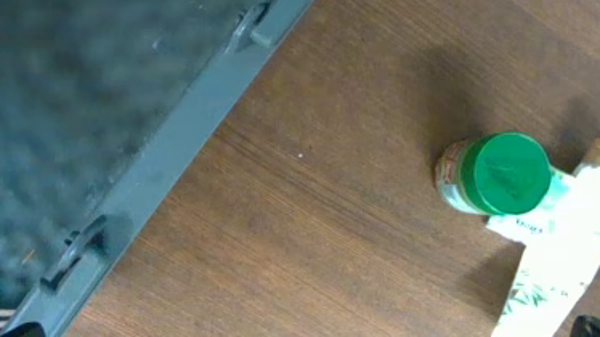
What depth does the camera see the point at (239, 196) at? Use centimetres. Roughly 45.9 centimetres.
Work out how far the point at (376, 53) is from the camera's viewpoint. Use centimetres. Roughly 48.2 centimetres.
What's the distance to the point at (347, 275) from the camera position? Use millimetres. Roughly 469 millimetres.
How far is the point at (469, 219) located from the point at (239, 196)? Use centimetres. Roughly 21.5 centimetres.
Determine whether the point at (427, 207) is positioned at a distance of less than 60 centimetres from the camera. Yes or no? Yes.
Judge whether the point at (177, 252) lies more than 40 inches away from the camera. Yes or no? No.
